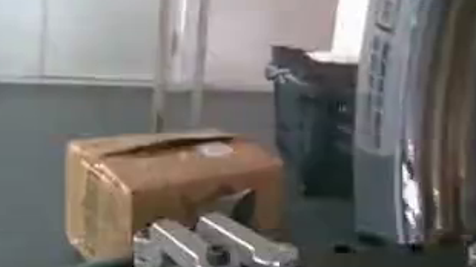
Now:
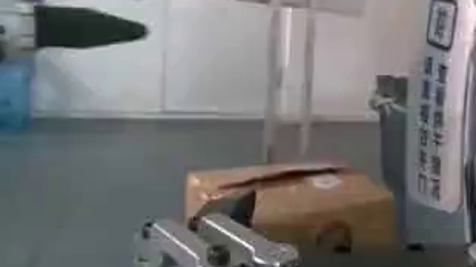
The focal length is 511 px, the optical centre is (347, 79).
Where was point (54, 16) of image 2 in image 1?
moved
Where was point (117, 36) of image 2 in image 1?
moved
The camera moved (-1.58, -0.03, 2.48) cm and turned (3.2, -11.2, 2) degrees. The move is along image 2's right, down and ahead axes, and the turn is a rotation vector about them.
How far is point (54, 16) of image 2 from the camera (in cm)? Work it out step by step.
Match in image 1: it moved, so can't triangulate
Depth by eye ≈ 26.6 cm
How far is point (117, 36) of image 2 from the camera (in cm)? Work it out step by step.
Match in image 1: it moved, so can't triangulate
Depth by eye ≈ 28.3 cm
